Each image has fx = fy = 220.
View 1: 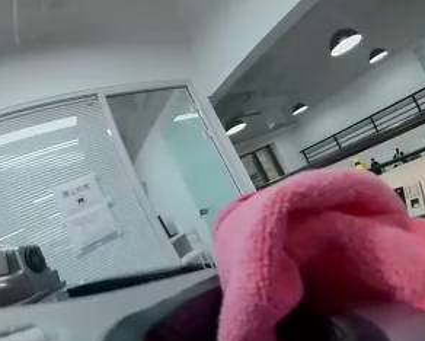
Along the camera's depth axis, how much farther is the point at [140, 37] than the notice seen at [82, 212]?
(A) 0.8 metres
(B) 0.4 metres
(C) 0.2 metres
A
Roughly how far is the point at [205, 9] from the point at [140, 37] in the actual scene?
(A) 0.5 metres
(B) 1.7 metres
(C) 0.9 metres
C
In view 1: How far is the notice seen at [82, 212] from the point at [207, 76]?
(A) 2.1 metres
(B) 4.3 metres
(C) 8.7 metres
A
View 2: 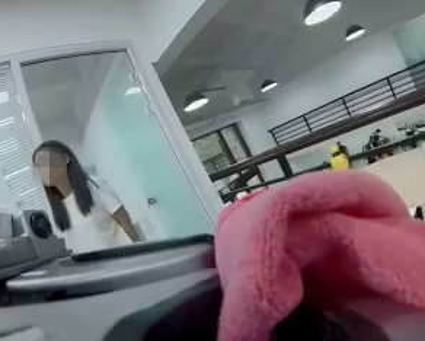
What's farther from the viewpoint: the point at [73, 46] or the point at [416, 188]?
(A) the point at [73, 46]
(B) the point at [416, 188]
A
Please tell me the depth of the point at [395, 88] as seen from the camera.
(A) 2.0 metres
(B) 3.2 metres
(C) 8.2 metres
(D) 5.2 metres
D
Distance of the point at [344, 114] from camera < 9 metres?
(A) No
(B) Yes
B
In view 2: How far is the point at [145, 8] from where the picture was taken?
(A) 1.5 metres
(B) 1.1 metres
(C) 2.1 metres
C
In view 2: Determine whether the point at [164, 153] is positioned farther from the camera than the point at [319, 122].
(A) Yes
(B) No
B
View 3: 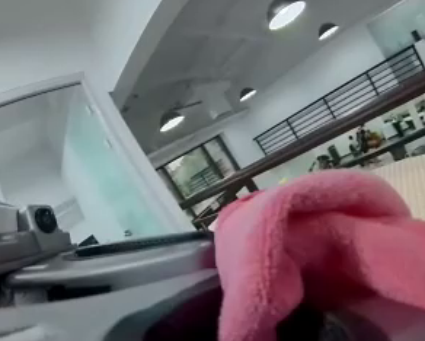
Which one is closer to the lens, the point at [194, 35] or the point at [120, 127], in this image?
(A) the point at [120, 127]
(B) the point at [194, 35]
A
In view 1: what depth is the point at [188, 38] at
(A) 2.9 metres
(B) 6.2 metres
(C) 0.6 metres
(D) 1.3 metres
A
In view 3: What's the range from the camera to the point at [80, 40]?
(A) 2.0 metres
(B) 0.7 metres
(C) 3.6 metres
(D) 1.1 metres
A
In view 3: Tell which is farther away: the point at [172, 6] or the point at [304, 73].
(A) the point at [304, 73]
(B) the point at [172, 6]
A
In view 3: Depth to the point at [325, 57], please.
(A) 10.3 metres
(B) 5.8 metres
B
